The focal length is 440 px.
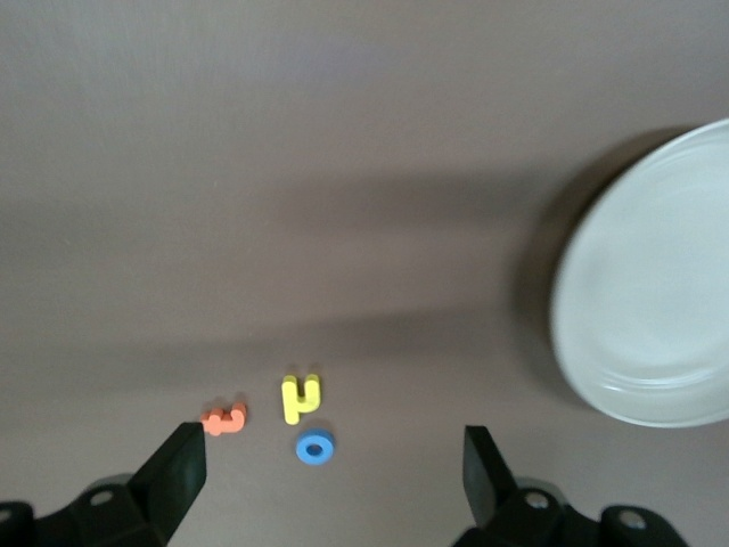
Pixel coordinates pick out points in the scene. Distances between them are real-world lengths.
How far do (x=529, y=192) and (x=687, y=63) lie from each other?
105 mm

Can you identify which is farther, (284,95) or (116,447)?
(116,447)

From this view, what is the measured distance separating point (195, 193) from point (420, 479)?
9.84 inches

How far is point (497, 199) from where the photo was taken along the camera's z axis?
0.835 feet

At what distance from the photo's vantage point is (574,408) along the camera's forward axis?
1.016ft

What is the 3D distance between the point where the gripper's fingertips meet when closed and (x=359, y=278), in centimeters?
11.7

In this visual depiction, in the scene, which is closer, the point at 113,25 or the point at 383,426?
the point at 113,25

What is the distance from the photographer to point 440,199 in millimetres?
252

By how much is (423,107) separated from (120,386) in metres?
0.250

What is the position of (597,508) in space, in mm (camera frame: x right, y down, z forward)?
(182, 185, 345)

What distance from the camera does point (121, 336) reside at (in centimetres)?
26.7

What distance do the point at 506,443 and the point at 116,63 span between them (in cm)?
33.5

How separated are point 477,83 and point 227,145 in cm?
13.7

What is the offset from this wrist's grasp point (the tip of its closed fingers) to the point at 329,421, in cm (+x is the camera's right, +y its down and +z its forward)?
(-1.5, 3.9, 13.6)

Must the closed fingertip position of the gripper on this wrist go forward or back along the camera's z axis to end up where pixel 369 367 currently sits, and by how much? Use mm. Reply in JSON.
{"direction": "forward", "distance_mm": 123}

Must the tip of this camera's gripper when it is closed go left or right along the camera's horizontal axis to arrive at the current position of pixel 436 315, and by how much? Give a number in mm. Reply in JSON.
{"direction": "right", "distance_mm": 54}

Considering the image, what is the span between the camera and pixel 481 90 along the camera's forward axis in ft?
0.766

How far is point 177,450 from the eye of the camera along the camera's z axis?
0.128 meters

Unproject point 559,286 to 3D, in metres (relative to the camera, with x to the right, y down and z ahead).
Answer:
(0.109, 0.006, 0.250)

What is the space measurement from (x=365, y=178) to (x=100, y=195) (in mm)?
144

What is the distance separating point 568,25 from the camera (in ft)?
0.740

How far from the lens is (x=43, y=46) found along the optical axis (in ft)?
0.697

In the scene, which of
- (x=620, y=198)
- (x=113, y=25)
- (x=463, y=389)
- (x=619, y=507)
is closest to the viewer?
(x=619, y=507)

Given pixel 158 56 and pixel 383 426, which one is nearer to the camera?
pixel 158 56

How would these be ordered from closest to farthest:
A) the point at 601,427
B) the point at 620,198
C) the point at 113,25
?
the point at 113,25 → the point at 620,198 → the point at 601,427

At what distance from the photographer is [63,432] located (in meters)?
0.287

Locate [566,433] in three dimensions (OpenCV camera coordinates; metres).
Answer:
(0.144, 0.115, 0.317)
